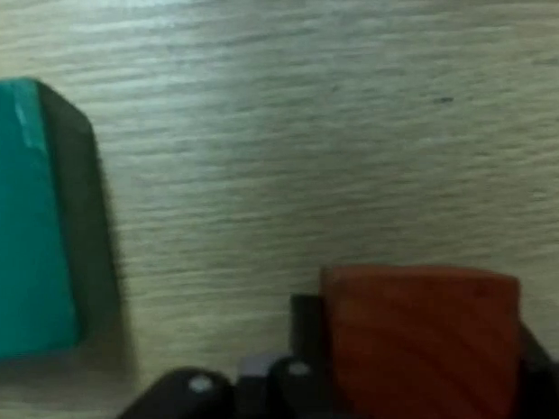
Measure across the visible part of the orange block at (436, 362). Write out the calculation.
Physical span ≈ 3.9 cm
Edge pixels: (331, 361), (520, 364)
Span in the image = √((520 - 331)² + (364 - 361)²) = 189 px
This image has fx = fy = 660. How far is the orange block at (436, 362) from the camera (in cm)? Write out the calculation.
Distance from the camera = focal length × physical span / span in the image = 660 × 3.9 / 189 = 13.6 cm
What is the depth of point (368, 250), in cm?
17.5
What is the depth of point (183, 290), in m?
0.173
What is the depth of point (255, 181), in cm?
17.2
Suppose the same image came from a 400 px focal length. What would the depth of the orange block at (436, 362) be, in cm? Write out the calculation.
Distance from the camera = focal length × physical span / span in the image = 400 × 3.9 / 189 = 8.3 cm
